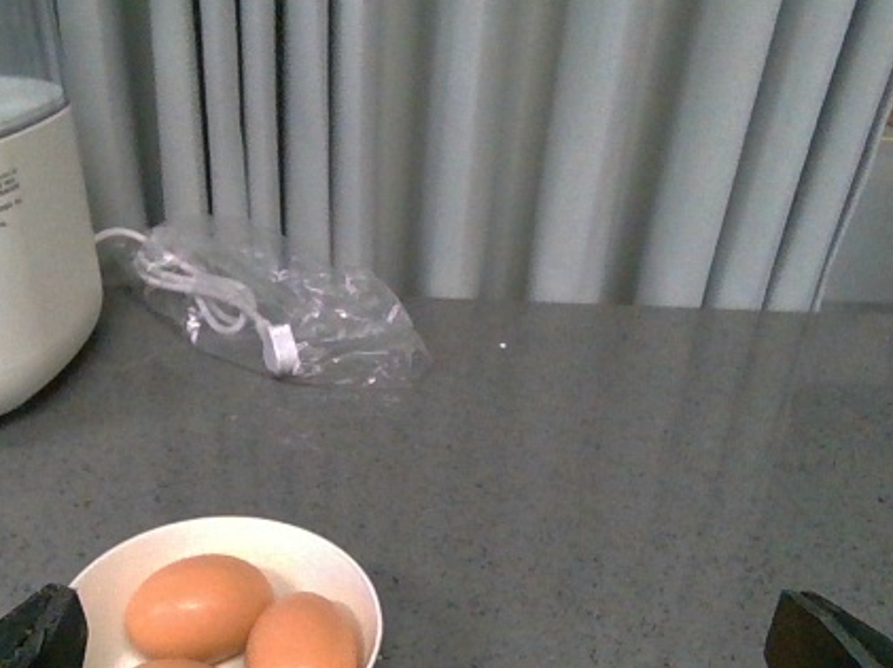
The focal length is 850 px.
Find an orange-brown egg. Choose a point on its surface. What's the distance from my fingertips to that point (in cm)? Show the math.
Where the fingertips would meet: pixel (409, 613), depth: about 10.0 cm
Orange-brown egg: pixel (198, 605), depth: about 32.1 cm
Ahead = object depth - fingertip depth = 32.1 - 10.0 = 22.1 cm
Right of the fingertips: about -6.3 cm
Down from the fingertips: about 4.7 cm
Straight-line distance = sqrt(ahead^2 + right^2 + down^2) = sqrt(22.1^2 + (-6.3)^2 + 4.7^2) = 23.5 cm
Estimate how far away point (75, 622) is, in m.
0.099
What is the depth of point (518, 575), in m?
0.396
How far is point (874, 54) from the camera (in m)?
0.579
